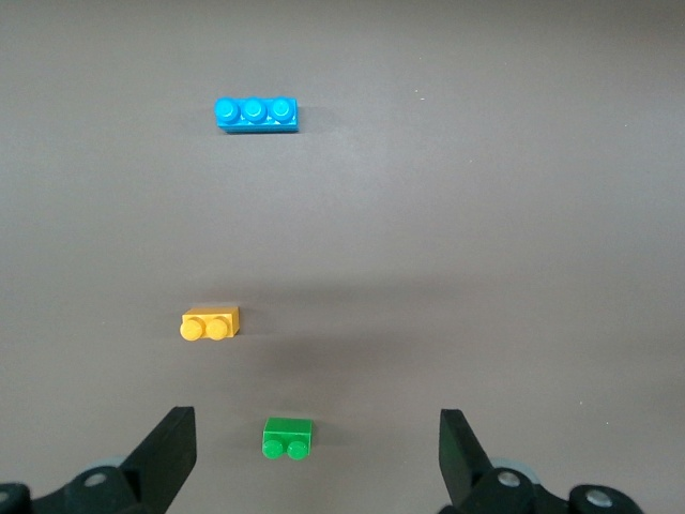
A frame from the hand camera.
### If the hand sits mid-frame, which side of it, left or right, has less room to spare because of the yellow block at (211, 323)?
A) left B) right
A

### Suppose the image is a map with north at the bottom. Is the blue three-stud brick at (256, 115) north of the green two-stud brick at (288, 437)?
A) yes B) no
B

### To drag a selection box from the center of the green two-stud brick at (288, 437) to the center of the blue three-stud brick at (256, 115) in top-origin pixel coordinates, would the y displacement be positive or negative?
A) negative B) positive
A

